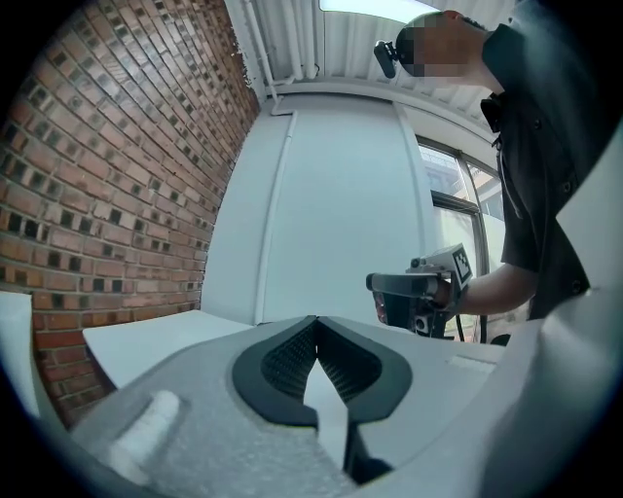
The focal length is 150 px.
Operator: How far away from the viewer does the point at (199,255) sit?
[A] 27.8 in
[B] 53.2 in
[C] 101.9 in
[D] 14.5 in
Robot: A
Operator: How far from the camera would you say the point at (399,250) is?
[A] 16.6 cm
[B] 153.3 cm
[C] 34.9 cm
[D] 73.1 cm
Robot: D
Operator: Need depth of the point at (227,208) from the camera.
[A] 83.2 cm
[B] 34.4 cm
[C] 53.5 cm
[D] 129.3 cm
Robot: A
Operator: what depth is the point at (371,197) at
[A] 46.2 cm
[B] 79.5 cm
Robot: B
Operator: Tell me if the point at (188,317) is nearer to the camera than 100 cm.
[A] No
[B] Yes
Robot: B
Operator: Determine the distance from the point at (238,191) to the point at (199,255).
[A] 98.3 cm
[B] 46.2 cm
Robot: B
